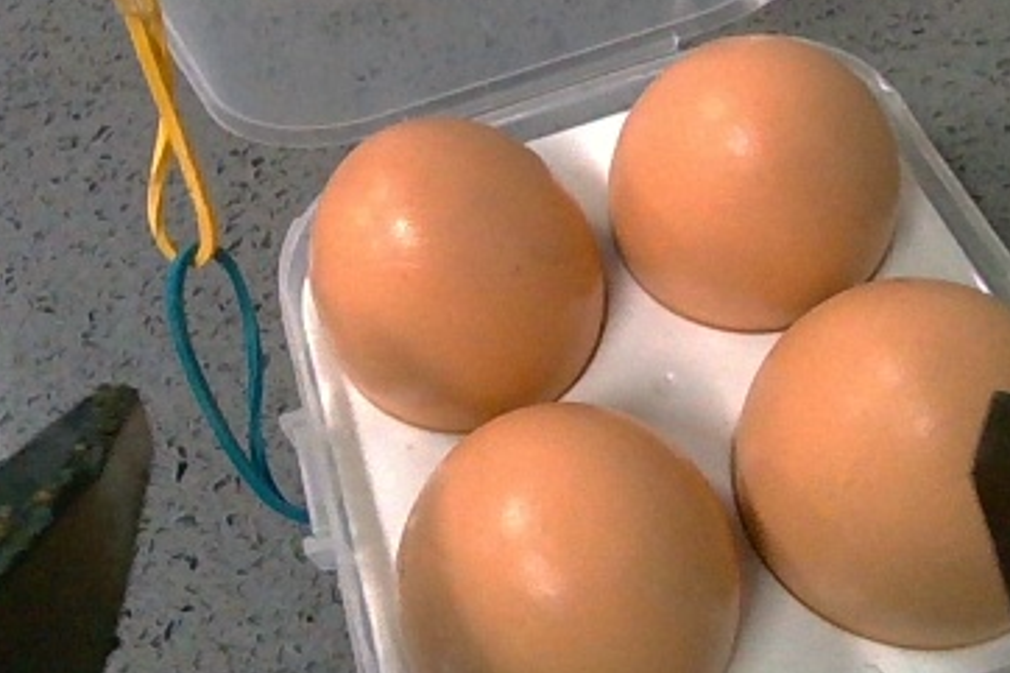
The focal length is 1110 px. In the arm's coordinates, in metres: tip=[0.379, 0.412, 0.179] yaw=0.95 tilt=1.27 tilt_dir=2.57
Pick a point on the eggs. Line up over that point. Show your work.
Eggs: pixel (556, 425)
Spot straight below the gripper: (559, 522)
Error right in the image ≈ 0.000 m
Error up in the image ≈ 0.012 m
Image right, in the arm's axes = (cos(yaw), sin(yaw)) = (cos(0.95), sin(0.95)) = (0.582, 0.813)
Image up, in the arm's axes = (-sin(yaw), cos(yaw)) = (-0.813, 0.582)
Move = error right * image right + error up * image up = 0.000 * (0.582, 0.813) + 0.012 * (-0.813, 0.582) = (-0.010, 0.007) m
Target = tip + move = (0.379, 0.412) + (-0.010, 0.007) = (0.369, 0.419) m
Length of the move = sqrt((-0.010)^2 + 0.007^2) = 0.012 m
Lined up to begin with (within 0.02 m)? 0.012 < 0.02, so yes
